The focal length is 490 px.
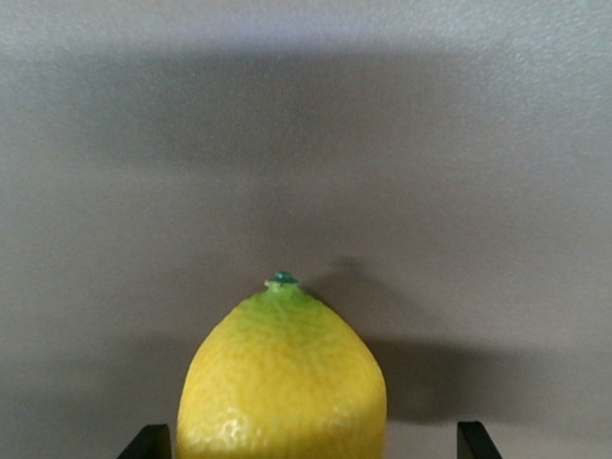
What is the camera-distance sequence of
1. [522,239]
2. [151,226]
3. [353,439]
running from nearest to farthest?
[353,439] → [522,239] → [151,226]

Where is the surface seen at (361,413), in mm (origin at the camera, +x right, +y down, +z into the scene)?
(14, 46, 120)

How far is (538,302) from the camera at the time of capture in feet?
0.468

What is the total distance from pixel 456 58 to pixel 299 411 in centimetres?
9.8

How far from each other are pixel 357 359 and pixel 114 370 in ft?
0.323

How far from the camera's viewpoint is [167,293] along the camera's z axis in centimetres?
16.5

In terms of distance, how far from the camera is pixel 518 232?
0.137m

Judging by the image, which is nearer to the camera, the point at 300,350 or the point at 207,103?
the point at 300,350

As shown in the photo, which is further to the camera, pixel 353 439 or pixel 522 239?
pixel 522 239

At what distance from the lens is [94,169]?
0.156 m

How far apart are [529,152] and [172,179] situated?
0.343 ft

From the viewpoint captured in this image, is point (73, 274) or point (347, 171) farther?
point (73, 274)

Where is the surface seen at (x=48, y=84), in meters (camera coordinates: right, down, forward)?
(-0.075, -0.042, 0.151)

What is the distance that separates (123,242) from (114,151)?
2.9cm

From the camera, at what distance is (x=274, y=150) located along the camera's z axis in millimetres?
144

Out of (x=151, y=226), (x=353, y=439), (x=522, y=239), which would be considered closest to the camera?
(x=353, y=439)

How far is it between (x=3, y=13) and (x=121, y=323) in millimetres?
99

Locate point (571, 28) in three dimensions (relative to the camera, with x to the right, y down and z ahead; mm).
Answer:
(67, -51, 120)

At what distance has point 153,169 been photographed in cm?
15.2

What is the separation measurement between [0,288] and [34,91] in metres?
0.071

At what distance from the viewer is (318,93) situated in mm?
137

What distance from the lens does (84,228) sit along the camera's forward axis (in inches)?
6.43

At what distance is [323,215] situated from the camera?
0.482ft
